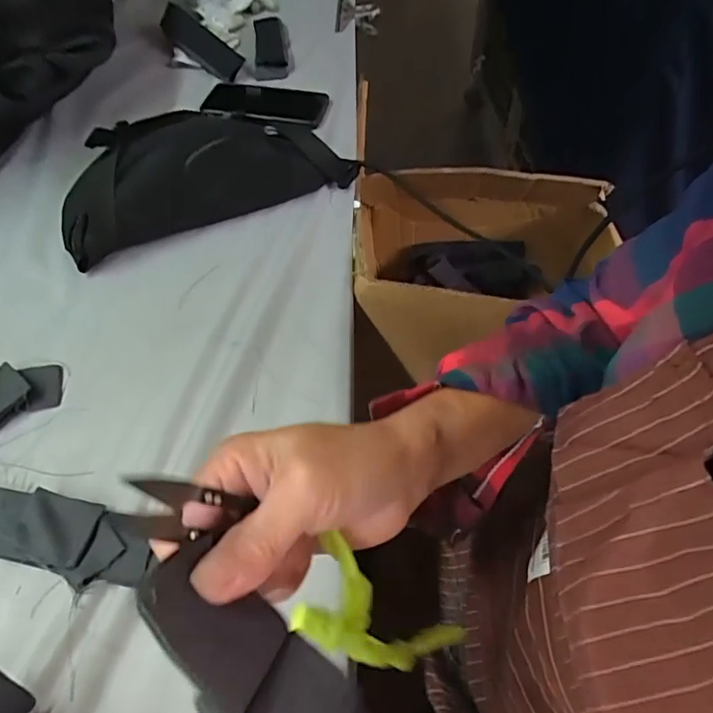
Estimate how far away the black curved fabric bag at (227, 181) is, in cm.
56.0
